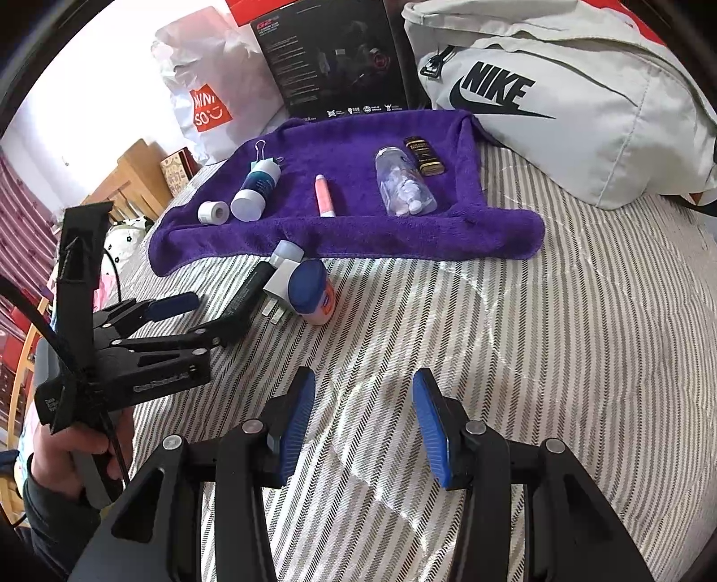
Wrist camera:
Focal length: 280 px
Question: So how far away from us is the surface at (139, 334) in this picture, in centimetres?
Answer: 23.8 centimetres from the camera.

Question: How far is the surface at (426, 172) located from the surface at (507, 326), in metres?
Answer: My estimate is 0.164 metres.

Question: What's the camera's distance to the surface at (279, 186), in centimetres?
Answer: I'd say 29.5 centimetres.

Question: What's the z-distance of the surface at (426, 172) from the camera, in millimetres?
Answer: I'd estimate 236 millimetres.

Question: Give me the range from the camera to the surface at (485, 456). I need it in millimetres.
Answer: Depth: 63 millimetres.

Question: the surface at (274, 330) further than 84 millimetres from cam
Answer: yes

